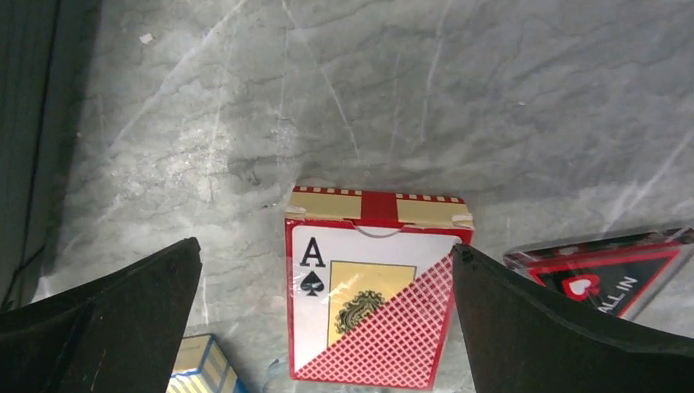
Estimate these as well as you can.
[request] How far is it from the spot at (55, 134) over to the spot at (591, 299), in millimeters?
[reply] I get 212 mm.
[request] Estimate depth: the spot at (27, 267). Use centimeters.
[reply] The camera is 16.7 cm from the spot at (27, 267).
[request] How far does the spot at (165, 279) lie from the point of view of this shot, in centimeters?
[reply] Its depth is about 12.3 cm.
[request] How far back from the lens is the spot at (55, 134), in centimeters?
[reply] The depth is 14.3 cm.
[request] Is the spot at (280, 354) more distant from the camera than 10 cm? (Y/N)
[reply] Y
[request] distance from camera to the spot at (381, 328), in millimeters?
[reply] Somewhere near 175 mm.
